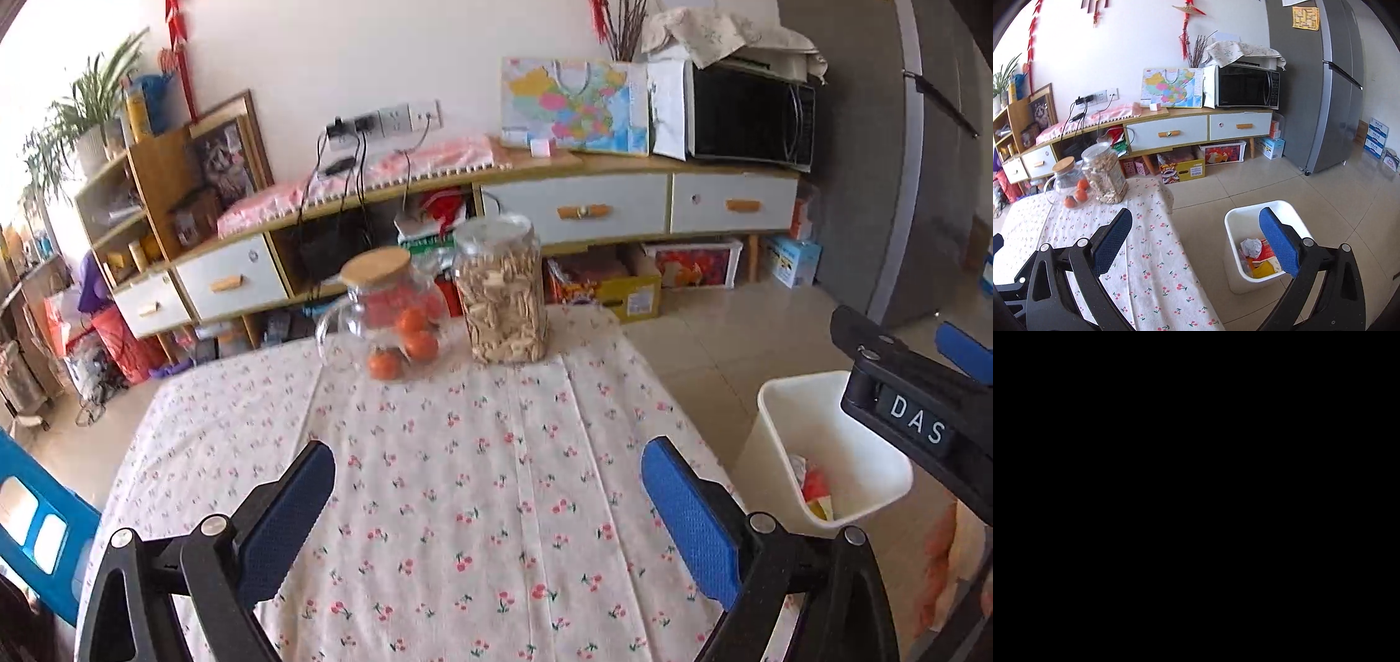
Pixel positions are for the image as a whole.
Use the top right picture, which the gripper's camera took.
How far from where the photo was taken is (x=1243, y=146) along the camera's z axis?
1.096m

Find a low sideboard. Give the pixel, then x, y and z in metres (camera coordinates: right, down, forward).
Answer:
[1168,127], at (-0.159, -0.219, 0.867)

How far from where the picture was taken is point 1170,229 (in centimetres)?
32.6

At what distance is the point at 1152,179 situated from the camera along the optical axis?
1.603ft

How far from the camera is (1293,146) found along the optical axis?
3.430ft

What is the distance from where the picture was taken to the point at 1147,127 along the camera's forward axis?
32.67 inches

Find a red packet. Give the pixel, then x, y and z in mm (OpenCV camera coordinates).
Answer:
(1266, 252), at (248, 305, 455)

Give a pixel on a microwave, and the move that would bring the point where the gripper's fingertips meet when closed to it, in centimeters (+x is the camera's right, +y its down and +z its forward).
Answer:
(1247, 86), offset (30.2, -50.6, 68.3)

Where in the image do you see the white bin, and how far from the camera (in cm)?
(1258, 206), 43.1 cm

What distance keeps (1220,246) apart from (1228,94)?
0.778 m

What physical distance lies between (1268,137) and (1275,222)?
124.0cm

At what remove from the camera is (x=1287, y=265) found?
0.061 m

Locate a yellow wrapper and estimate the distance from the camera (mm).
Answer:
(1262, 271), 402 mm

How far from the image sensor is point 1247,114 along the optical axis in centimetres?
94.4

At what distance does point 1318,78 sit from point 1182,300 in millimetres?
1201

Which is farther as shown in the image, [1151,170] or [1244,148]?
[1244,148]

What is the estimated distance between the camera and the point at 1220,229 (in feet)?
2.192

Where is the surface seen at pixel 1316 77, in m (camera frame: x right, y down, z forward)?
(0.762, -0.569, 0.653)

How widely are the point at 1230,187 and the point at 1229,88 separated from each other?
0.572 metres

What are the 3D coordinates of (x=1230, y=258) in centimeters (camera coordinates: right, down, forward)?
(9.9, 27.0, 39.9)

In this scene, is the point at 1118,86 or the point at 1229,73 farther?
the point at 1118,86

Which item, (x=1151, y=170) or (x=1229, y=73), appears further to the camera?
(x=1151, y=170)

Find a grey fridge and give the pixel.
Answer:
[1331,89]
